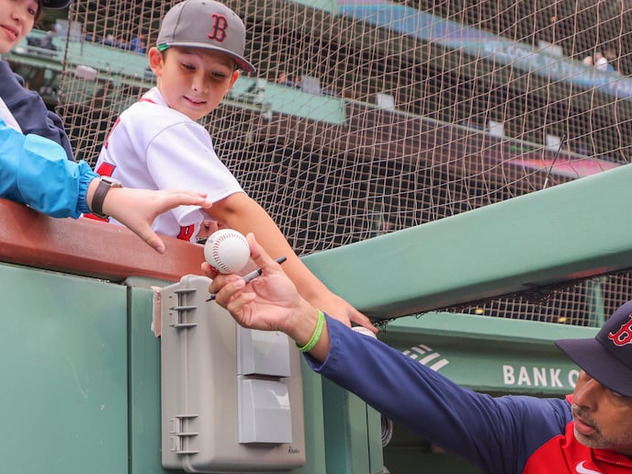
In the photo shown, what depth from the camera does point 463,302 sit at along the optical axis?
2160mm

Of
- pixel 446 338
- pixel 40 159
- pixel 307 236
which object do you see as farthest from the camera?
pixel 307 236

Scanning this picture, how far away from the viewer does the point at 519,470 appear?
2.33 metres

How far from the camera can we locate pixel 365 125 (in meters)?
7.32

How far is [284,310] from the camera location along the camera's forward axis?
6.24ft

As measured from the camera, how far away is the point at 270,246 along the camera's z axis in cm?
218

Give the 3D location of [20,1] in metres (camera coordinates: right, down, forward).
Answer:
(-0.84, -0.68, 2.73)

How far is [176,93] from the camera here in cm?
264

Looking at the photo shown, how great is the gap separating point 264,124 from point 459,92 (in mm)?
1936

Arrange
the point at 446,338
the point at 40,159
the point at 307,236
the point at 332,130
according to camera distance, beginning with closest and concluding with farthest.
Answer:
the point at 40,159, the point at 446,338, the point at 307,236, the point at 332,130

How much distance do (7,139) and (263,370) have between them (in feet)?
2.26

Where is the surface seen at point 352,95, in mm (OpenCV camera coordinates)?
(279, -1124, 7825)

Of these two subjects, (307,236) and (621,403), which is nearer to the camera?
(621,403)

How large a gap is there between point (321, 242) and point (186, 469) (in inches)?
131

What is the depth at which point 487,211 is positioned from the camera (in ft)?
6.61

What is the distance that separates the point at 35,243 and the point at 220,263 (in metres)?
0.37

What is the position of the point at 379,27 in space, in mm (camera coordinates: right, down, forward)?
(450, -1509, 7136)

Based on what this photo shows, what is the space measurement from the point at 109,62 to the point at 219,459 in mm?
7753

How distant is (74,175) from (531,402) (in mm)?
1241

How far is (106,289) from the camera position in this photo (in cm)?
194

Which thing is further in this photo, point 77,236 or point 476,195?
point 476,195

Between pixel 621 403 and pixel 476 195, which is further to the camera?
pixel 476 195

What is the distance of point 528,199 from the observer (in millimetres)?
1971
